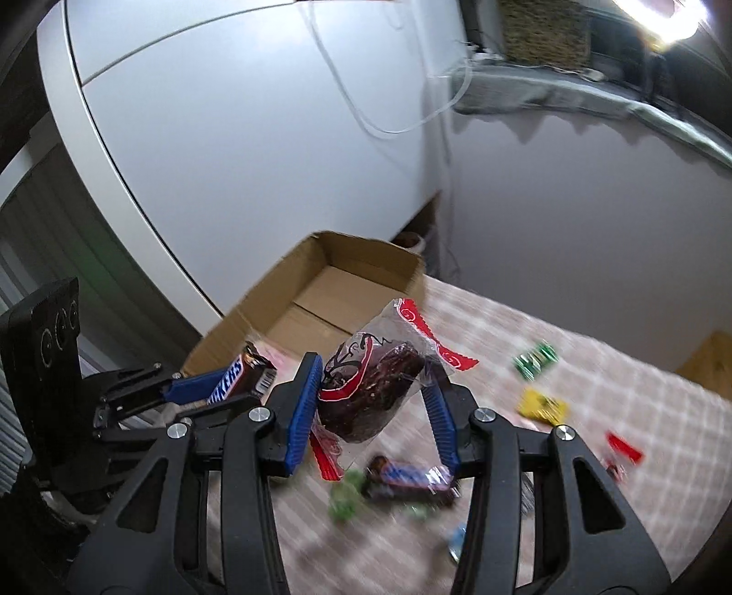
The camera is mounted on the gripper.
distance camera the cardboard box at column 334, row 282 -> It's about 372 mm away.
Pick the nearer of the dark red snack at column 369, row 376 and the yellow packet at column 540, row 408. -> The dark red snack is nearer.
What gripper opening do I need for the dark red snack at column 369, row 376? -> Around 32 mm, I'd say.
